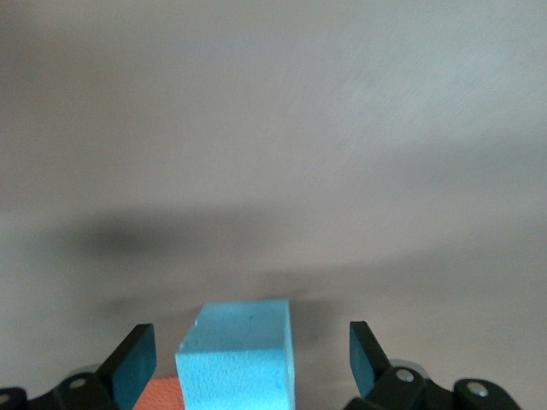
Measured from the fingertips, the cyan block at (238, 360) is 19 mm away.
